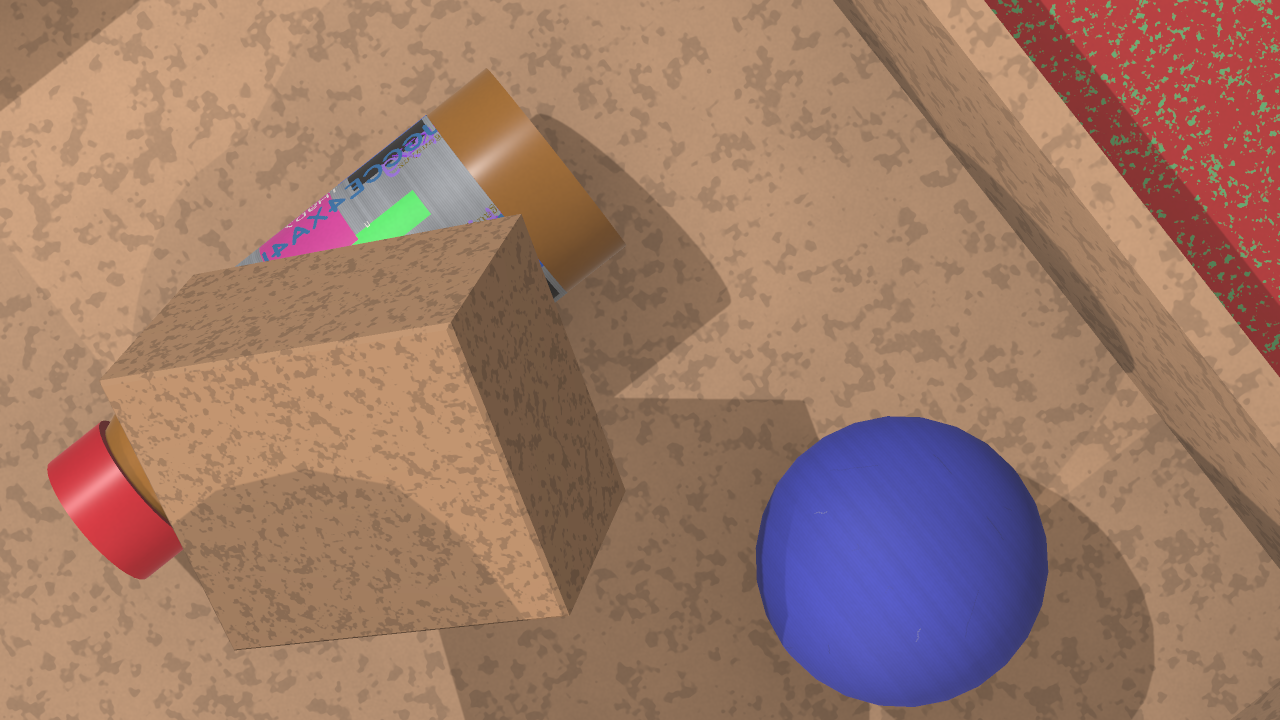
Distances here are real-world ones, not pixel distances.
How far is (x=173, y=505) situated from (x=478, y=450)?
0.197 feet

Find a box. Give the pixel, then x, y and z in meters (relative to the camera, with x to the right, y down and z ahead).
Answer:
(373, 438), at (-0.043, 0.013, 0.328)

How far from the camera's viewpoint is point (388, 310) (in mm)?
325

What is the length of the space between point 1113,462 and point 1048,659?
4.4 cm

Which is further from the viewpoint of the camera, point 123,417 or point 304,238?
point 304,238

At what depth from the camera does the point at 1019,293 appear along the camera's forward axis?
0.423 meters

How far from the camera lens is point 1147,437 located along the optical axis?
1.389 ft

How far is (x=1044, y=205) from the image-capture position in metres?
0.379

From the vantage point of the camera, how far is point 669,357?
423mm

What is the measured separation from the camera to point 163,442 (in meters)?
0.340

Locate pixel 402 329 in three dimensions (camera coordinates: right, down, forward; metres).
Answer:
(-0.037, -0.005, 0.317)

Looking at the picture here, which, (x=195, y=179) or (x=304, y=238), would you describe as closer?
(x=304, y=238)

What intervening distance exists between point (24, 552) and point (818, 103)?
0.628ft

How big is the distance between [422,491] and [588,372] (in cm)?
9.7

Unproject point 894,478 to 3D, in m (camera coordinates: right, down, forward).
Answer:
(0.047, 0.022, 0.374)

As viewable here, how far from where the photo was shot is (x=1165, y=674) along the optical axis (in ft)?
1.393

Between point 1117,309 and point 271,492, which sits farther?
point 1117,309

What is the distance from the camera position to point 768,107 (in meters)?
0.422
